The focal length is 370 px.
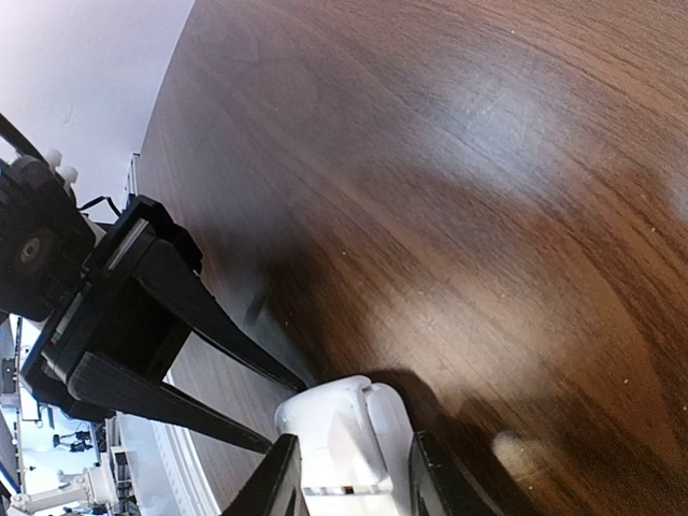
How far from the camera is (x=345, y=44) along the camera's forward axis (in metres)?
0.145

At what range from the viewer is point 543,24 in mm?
80

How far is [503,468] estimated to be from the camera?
0.272 ft

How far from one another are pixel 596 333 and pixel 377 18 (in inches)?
5.50

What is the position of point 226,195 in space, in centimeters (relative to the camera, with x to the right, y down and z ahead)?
(-7.8, -3.8, 22.1)

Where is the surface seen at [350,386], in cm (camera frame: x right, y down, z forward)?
(0.1, 4.0, 10.6)

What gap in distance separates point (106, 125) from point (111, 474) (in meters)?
0.883

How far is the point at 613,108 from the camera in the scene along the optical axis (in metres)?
0.068

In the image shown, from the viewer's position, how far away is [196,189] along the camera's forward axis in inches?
10.55

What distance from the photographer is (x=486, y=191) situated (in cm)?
9.5

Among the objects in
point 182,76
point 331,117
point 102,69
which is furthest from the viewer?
point 102,69

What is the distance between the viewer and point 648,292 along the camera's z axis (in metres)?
0.062

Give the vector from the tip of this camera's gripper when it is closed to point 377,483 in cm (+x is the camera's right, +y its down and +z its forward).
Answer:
(0.7, 1.2, 0.0)

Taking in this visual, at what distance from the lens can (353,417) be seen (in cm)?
10.1

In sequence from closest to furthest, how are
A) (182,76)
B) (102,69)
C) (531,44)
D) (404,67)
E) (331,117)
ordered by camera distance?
(531,44), (404,67), (331,117), (182,76), (102,69)

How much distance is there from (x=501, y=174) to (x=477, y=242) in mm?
20

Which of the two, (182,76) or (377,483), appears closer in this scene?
(377,483)

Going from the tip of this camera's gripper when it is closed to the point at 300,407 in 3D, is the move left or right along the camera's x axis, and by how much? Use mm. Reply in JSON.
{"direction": "left", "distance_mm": 18}

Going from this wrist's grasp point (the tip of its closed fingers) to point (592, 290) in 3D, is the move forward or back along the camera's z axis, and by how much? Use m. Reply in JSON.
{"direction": "back", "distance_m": 0.020}

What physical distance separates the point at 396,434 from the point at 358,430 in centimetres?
1.1

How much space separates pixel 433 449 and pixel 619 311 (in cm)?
5.5

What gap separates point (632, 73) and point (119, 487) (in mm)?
1037

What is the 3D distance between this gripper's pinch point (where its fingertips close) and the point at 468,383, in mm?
37

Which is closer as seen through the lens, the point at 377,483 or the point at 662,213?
the point at 662,213

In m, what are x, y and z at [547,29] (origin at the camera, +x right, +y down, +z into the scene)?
(0.057, -0.065, 0.080)

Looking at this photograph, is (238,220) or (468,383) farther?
(238,220)

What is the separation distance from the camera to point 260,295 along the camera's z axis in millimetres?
180
